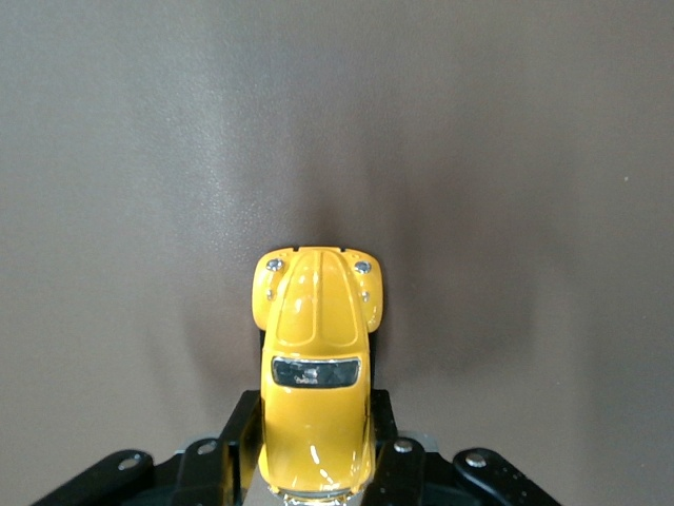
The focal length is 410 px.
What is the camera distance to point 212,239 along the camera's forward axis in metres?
0.148

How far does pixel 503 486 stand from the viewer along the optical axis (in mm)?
97

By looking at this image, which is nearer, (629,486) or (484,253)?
(484,253)

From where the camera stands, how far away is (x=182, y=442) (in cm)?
16.4

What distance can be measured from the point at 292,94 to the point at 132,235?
7.6 cm

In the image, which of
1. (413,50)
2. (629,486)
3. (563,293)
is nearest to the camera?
(413,50)

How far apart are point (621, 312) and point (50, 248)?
218mm

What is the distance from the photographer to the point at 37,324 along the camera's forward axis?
0.150 m

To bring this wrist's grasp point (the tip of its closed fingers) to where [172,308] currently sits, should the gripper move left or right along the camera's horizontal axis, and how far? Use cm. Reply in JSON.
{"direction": "left", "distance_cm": 5.2}

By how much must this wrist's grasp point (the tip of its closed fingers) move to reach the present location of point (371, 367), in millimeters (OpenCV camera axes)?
(23, -18, 1)

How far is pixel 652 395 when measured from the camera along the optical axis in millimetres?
170

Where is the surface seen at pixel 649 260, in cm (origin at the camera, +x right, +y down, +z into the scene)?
(12.0, 0.1, 15.7)

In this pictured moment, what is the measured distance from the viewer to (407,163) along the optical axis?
14.4 centimetres

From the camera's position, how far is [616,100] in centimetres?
14.3

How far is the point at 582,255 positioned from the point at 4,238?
0.695 feet

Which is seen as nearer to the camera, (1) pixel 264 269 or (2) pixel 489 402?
(1) pixel 264 269

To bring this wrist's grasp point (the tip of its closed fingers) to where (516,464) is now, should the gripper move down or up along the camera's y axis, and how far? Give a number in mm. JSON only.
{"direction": "down", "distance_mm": 27}

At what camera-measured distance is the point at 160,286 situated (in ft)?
0.491

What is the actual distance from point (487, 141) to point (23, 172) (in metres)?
0.161

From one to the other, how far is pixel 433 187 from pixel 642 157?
78 millimetres

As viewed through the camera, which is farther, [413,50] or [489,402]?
[489,402]

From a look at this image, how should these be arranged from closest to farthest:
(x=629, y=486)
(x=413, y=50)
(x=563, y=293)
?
(x=413, y=50), (x=563, y=293), (x=629, y=486)

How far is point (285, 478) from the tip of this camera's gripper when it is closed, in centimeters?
3.2

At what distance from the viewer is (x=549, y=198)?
0.150 metres

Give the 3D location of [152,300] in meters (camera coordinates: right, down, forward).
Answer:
(-0.070, 0.016, 0.151)

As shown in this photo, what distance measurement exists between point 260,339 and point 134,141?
0.274 feet

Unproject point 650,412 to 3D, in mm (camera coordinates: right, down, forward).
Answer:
(131, 66, 172)
